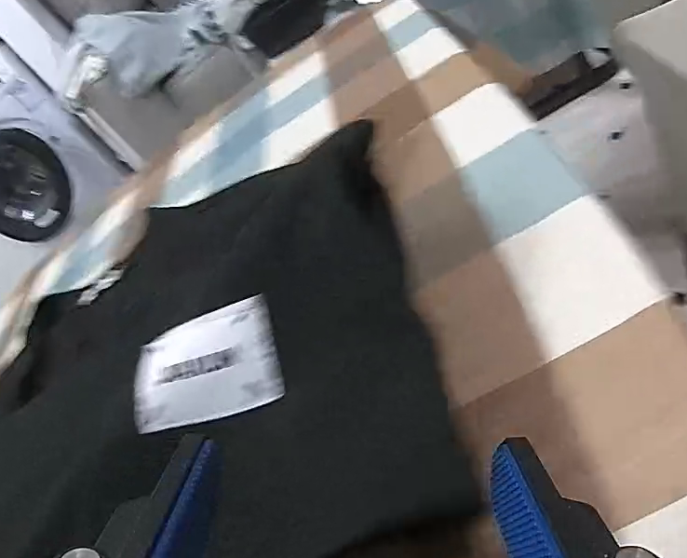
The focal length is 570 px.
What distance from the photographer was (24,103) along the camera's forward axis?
1782 mm

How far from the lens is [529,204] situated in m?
0.244

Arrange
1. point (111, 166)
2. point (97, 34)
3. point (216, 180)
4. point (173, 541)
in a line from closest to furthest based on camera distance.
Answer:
1. point (173, 541)
2. point (216, 180)
3. point (97, 34)
4. point (111, 166)

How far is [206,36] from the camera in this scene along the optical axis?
158.2 cm

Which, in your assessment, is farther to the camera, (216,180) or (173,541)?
(216,180)

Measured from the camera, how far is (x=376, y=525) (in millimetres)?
157

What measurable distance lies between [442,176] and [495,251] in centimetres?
7.3

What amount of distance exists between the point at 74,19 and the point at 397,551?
218.7 cm

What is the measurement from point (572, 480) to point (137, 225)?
0.507m

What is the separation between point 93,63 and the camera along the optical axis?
1.535m

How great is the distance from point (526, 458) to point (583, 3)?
40.72 inches

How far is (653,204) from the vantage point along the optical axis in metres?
0.754

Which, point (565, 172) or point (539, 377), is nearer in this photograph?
point (539, 377)

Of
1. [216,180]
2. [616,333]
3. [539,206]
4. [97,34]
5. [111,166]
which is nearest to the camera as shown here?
[616,333]

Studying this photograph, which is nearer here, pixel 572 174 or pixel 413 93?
pixel 572 174

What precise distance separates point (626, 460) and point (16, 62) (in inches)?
86.15

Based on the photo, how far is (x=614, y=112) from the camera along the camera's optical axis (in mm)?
929

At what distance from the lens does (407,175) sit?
12.51 inches

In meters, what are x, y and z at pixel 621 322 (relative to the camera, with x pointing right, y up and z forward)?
(0.096, -0.014, 0.179)

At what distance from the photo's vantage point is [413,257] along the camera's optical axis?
10.60 inches

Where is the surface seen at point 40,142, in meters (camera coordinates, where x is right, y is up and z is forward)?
(-1.101, 0.508, 1.822)

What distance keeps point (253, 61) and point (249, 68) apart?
2.7 centimetres

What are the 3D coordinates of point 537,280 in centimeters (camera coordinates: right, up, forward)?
(7.6, 0.0, 21.5)
